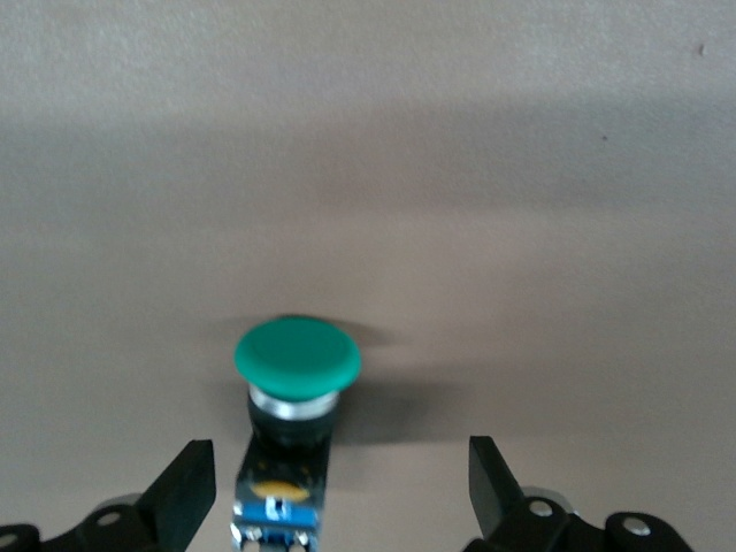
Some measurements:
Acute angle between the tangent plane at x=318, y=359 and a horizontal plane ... 79 degrees
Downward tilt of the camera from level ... 68 degrees
